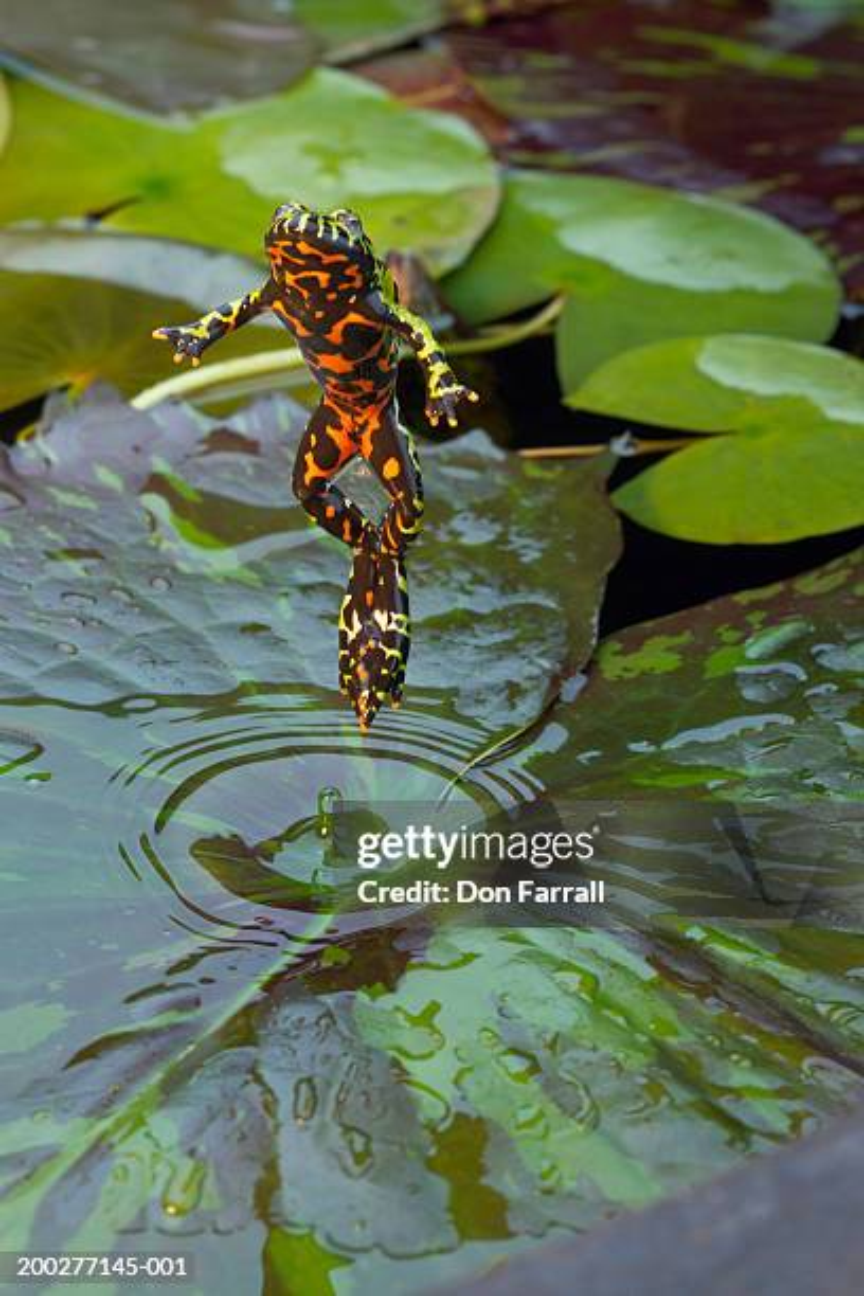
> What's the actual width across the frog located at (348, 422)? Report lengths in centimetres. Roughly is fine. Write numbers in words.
Three centimetres.
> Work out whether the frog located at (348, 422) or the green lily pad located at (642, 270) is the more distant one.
The green lily pad.
